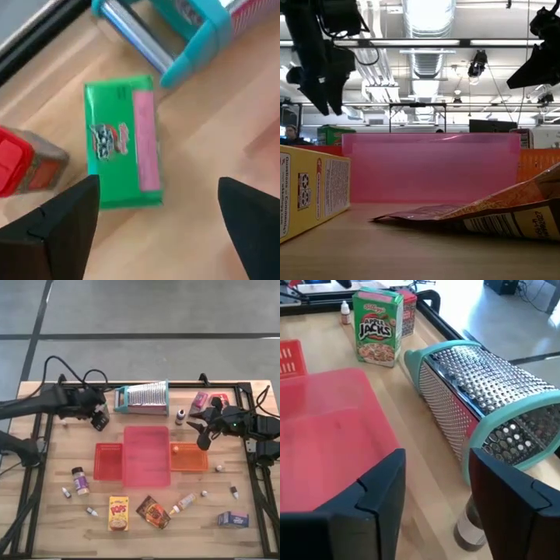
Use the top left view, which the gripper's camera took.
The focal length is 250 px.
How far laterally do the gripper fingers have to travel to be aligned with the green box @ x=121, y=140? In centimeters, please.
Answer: 1.8 cm to the left, roughly.
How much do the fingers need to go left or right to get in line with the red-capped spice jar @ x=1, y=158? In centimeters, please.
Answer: Just about 11.3 cm to the left.
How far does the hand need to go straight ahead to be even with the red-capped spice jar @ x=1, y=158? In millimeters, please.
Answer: About 77 mm along the axis.
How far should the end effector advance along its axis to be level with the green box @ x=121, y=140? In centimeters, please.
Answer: That'd be 3.1 cm.
